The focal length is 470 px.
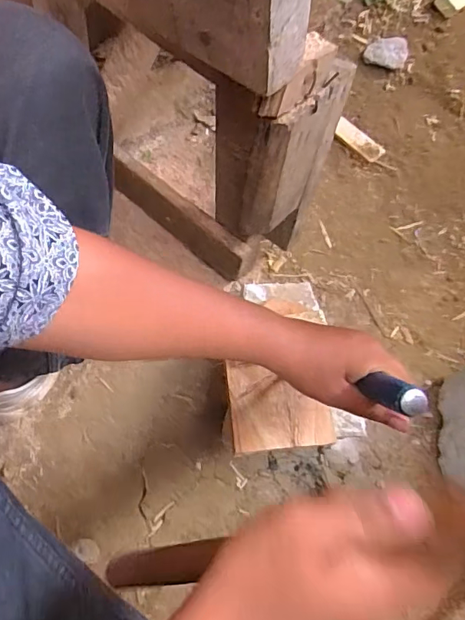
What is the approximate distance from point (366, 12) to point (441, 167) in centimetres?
39.0

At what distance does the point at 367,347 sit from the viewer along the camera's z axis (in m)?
0.438

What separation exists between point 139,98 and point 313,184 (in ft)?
1.430

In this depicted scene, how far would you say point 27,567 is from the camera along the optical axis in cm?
35.7

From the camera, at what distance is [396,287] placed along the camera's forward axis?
78.5 centimetres

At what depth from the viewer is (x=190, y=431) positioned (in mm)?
673

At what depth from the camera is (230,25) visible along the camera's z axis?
31.2 cm

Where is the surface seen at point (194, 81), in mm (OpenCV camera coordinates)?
(-75, -426, 837)

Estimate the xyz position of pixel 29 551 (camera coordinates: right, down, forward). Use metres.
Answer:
(-0.159, 0.184, 0.362)

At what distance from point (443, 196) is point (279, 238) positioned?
0.350 metres

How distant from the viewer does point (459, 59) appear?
0.928 meters

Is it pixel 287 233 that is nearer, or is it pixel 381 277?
pixel 287 233

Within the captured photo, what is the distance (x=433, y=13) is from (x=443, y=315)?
0.631 meters

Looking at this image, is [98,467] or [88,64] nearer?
[88,64]

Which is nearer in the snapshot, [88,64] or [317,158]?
[88,64]

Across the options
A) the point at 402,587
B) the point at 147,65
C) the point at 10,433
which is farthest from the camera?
the point at 147,65

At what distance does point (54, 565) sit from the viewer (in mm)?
370

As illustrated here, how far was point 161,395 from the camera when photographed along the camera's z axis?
0.684 metres

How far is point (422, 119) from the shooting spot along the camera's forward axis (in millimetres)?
891

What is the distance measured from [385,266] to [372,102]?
338 millimetres

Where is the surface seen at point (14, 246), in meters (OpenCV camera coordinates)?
(-0.125, -0.037, 0.252)

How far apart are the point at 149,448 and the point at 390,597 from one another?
18.21 inches

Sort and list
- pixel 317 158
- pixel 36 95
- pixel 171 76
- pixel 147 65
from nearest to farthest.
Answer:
pixel 36 95, pixel 317 158, pixel 147 65, pixel 171 76
